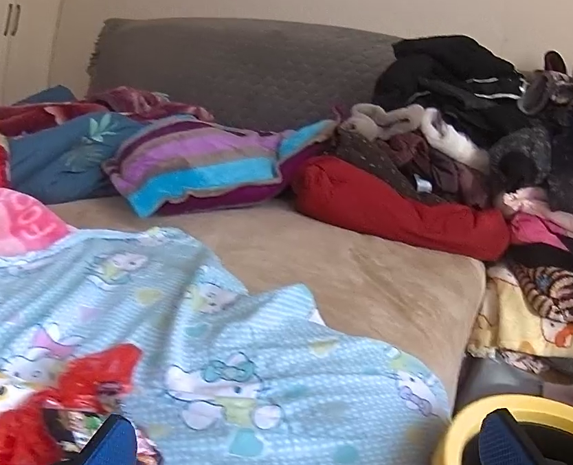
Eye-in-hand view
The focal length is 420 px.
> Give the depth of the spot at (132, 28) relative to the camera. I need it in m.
~2.012 meters
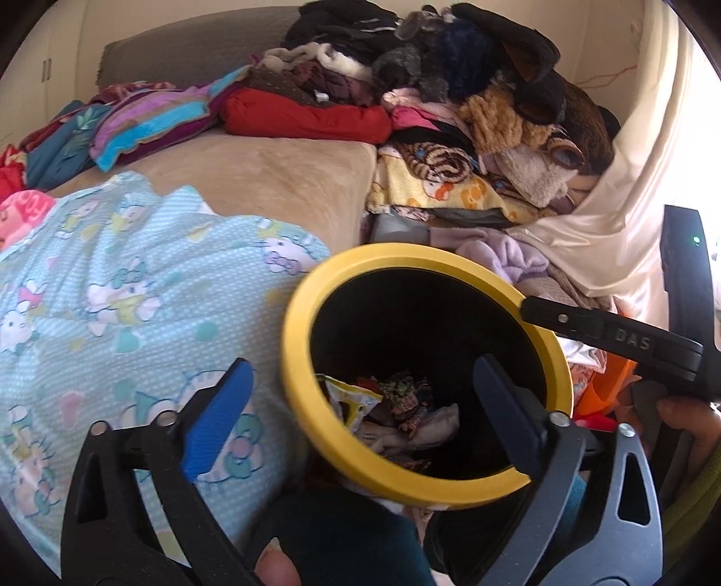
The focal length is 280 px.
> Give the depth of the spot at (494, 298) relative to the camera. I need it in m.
~0.302 meters
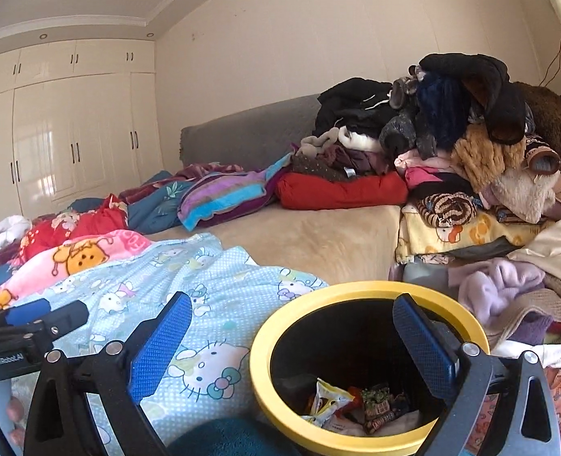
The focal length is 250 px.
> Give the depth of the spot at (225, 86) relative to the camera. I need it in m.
~2.107 meters
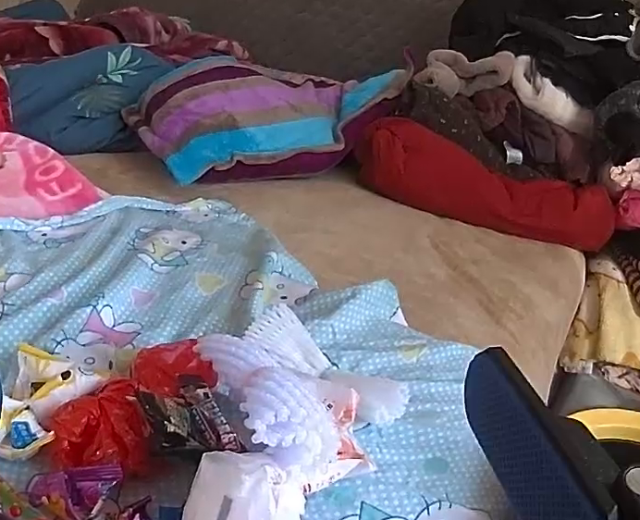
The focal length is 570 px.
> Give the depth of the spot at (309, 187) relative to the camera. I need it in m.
~0.984 meters
